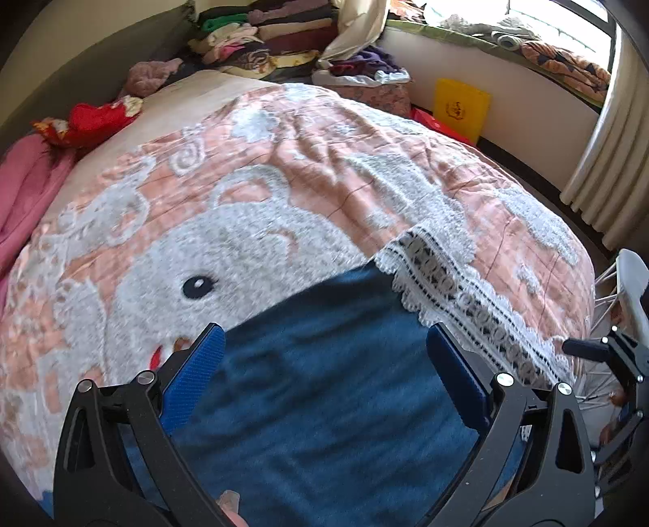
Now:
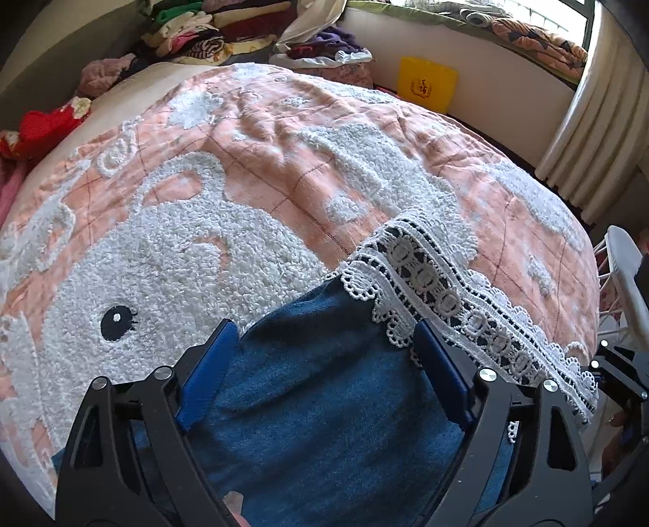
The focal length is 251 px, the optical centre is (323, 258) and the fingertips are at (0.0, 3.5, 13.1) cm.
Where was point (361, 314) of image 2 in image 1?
[385, 283]
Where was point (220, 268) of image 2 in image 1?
[290, 252]
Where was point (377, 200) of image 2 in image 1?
[403, 214]
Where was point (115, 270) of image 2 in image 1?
[197, 249]
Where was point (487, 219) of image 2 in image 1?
[487, 233]
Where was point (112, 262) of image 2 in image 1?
[194, 243]
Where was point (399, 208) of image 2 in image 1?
[418, 221]
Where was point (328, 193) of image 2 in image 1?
[368, 208]
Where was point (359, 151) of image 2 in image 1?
[393, 177]
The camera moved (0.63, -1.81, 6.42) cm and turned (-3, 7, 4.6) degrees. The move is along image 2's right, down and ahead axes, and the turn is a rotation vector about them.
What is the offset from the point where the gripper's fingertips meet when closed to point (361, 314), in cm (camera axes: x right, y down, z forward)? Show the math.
Match in image 1: (385, 283)
Lens distortion: small
With the camera's turn undone = (385, 283) rotated by (3, -7, -4.6) degrees = (354, 266)
Shift in y = 266 − 314 = -48 px
Pixels from centre = 266 − 258 = 8 px
Depth = (focal length × move down − pixels from centre × move ahead) / shift = (251 × (-1.81) − 8 × 6.42) / (-48) = (-454.31 − 51.36) / (-48) = -505.67 / (-48) = 10.5 cm
Right of the camera = (x − centre x) × depth / focal length = (361 − 323) × 10.5 / 251 = 1.6 cm
Down from the camera = (y − centre y) × depth / focal length = (314 − 258) × 10.5 / 251 = 2.3 cm
From the fingertips = (right, down, depth) − fingertips = (1.6, 2.3, 10.5) − (0.0, 3.5, 13.1) = (1.6, -1.2, -2.6) cm
Is that point where the fingertips would close? maybe
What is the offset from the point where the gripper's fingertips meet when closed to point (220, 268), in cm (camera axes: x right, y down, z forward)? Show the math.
Match in image 1: (290, 252)
Lens distortion: too large to triangulate
Depth ≈ 13.7 cm
Right of the camera ≈ -6.0 cm
Down from the camera ≈ 0.5 cm
From the fingertips = (right, down, depth) − fingertips = (-6.0, 0.5, 13.7) − (0.0, 3.5, 13.1) = (-6.0, -3.0, 0.6) cm
Is that point where the fingertips would close? no
